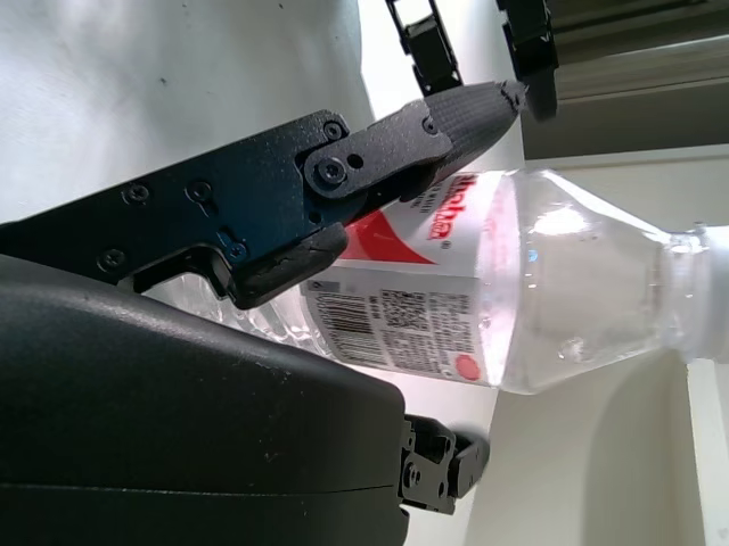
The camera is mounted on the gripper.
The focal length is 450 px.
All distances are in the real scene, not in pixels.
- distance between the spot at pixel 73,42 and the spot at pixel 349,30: 16.6 cm
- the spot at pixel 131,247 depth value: 6.8 cm
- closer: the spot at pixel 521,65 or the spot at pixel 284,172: the spot at pixel 284,172
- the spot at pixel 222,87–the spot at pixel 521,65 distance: 16.5 cm
